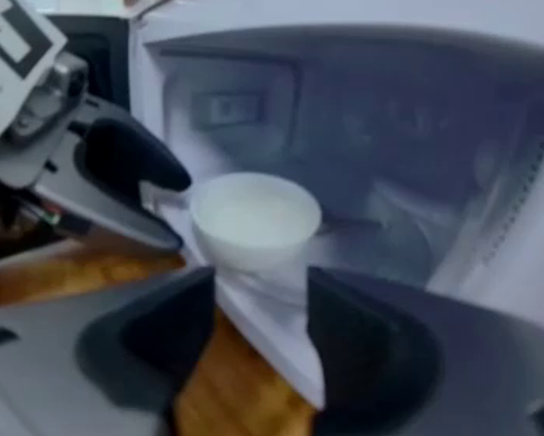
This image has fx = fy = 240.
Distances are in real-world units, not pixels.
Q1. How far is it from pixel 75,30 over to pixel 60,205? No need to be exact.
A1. about 0.17 m

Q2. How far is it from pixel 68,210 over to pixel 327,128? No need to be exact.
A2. about 0.36 m

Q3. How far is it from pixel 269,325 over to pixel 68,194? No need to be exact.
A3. about 0.15 m

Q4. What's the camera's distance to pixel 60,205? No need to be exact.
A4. about 0.09 m

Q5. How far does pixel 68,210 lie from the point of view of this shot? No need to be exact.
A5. about 0.10 m

